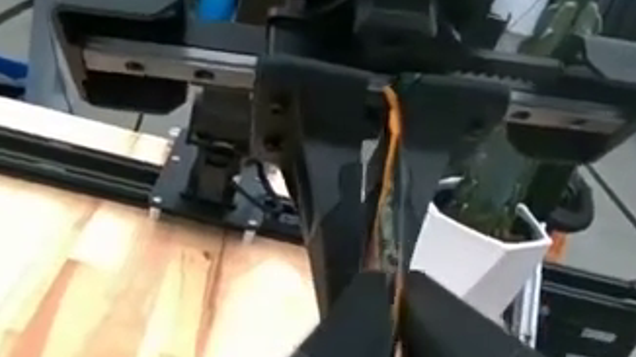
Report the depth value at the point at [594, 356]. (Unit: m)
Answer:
0.805
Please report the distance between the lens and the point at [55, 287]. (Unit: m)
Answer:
0.567
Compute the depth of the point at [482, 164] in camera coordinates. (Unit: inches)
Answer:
23.4
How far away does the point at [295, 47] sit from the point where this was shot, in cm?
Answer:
17.9
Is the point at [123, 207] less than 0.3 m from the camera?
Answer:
no
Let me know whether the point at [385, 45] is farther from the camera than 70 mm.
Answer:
yes
